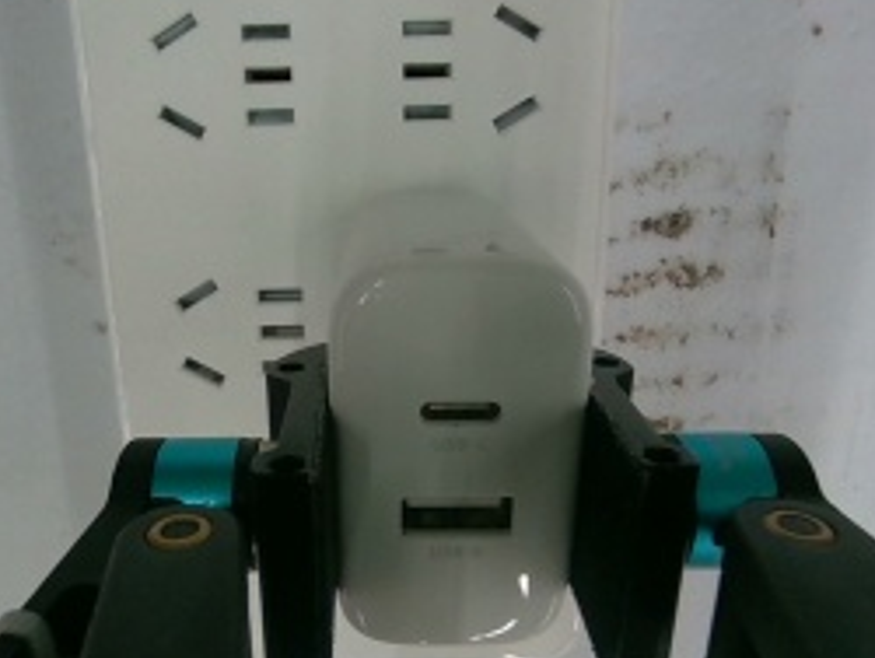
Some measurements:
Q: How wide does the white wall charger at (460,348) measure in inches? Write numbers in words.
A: One inch.
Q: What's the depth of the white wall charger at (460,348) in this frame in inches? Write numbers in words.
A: Three inches.
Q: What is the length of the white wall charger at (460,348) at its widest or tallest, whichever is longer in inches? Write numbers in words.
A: Three inches.
